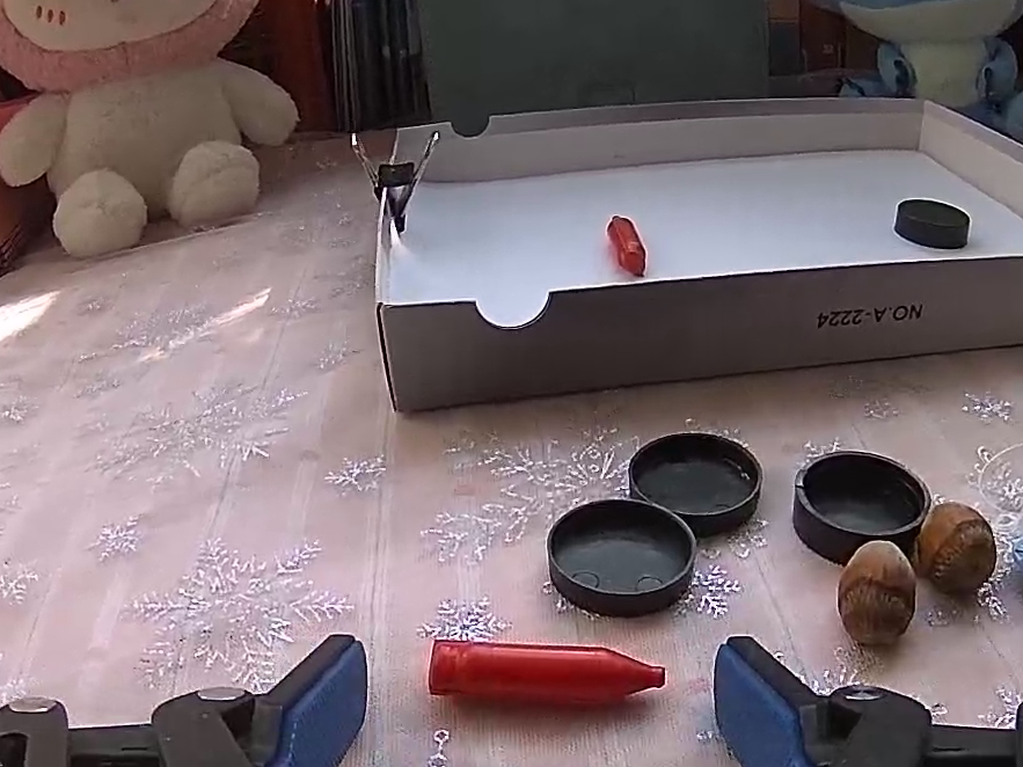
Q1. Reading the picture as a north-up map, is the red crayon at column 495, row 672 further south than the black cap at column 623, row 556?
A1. Yes

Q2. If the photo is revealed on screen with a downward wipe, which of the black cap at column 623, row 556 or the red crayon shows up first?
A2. The black cap

